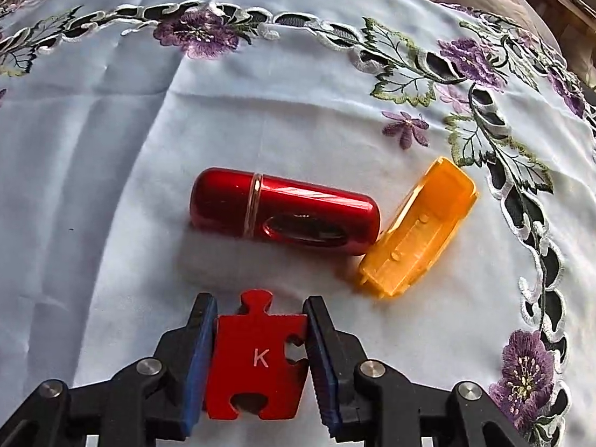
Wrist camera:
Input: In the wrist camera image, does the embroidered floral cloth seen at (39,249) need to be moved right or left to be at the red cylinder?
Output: right
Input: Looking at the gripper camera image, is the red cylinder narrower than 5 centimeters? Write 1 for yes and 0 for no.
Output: 1
